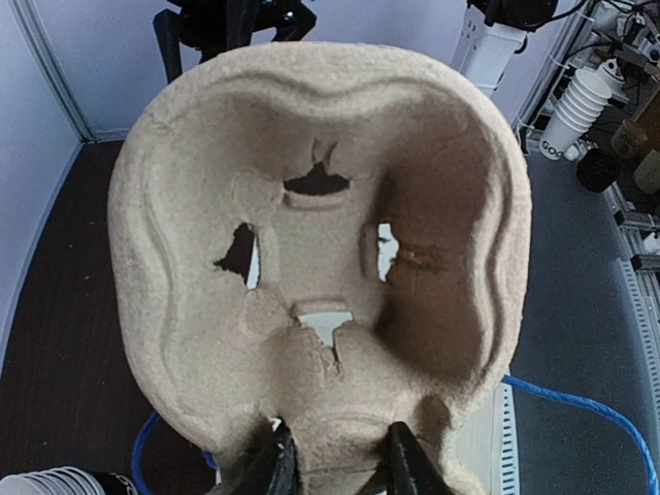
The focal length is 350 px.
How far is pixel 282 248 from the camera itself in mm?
115

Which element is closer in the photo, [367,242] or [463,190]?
[463,190]

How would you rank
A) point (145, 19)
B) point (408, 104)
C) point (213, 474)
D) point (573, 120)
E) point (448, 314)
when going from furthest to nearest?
point (573, 120) → point (145, 19) → point (213, 474) → point (448, 314) → point (408, 104)

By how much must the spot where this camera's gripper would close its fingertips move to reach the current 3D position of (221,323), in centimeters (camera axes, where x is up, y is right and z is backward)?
(3.3, -3.6, -0.6)

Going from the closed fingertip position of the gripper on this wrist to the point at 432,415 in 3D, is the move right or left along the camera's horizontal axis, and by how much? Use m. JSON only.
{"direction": "right", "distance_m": 0.026}

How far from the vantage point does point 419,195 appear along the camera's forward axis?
0.103 meters

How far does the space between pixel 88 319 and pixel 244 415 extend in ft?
1.688

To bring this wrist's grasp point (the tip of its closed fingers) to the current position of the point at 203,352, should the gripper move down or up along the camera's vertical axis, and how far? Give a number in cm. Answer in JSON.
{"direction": "up", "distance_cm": 2.7}

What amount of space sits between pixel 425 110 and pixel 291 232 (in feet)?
0.191

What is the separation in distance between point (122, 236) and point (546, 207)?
2.320 ft

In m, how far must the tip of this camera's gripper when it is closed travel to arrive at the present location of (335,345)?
0.028

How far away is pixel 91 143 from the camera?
621mm

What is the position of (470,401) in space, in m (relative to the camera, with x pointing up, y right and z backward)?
(-0.040, 0.037, -0.087)

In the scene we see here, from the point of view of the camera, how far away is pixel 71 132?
602 millimetres

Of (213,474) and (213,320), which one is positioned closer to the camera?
(213,320)

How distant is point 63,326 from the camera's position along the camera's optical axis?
1.415ft

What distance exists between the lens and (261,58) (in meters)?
0.066

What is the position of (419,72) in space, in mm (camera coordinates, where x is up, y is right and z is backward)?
(42, 18, -70)

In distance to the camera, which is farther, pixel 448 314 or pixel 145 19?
pixel 145 19

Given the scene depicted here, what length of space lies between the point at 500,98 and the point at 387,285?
0.687m

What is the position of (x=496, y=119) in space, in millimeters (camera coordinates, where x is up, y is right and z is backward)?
(34, 39, -76)

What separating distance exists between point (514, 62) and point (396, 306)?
0.661 metres

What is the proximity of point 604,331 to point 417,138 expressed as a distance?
618 mm

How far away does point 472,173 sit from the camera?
0.278ft

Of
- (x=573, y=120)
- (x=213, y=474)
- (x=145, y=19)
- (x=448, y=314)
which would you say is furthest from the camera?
(x=573, y=120)

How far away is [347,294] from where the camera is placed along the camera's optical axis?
121 mm

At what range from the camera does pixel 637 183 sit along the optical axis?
5.726 ft
